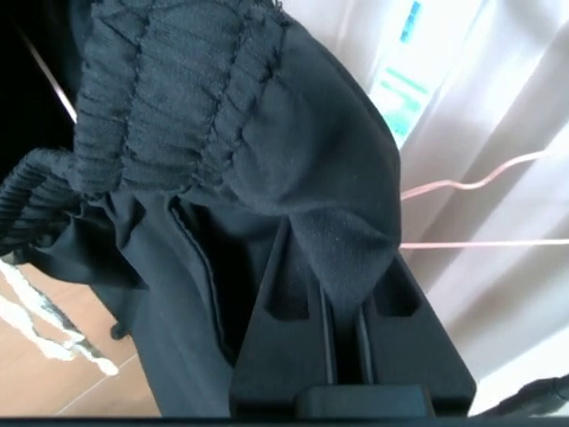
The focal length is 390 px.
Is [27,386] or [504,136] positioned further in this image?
[27,386]

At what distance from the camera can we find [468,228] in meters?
0.589

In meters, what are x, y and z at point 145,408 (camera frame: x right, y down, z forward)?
(-0.397, 0.558, 1.082)

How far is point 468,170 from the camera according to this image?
585mm

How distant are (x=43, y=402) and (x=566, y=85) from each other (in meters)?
1.336

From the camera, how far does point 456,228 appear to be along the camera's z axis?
0.622m

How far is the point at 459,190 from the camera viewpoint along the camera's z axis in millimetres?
619

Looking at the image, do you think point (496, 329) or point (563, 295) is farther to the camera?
point (496, 329)

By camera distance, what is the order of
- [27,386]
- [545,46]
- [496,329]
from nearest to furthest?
[545,46] → [496,329] → [27,386]

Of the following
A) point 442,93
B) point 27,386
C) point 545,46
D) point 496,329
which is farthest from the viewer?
point 27,386

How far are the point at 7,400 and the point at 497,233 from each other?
1258mm

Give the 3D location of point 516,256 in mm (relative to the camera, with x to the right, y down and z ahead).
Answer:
(373, 70, 591)

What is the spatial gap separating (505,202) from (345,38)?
35.7cm

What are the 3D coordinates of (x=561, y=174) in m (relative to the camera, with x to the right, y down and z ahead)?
(0.345, -0.048, 0.455)

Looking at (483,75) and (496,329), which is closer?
(483,75)

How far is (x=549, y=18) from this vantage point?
417 millimetres

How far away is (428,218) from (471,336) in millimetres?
258

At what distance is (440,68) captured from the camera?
20.61 inches

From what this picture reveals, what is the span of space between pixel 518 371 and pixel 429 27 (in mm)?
581

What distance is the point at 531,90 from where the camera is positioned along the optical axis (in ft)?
1.511

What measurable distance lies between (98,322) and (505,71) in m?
1.258

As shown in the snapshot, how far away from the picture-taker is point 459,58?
0.498 m

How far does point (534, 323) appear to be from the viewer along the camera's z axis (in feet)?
1.917
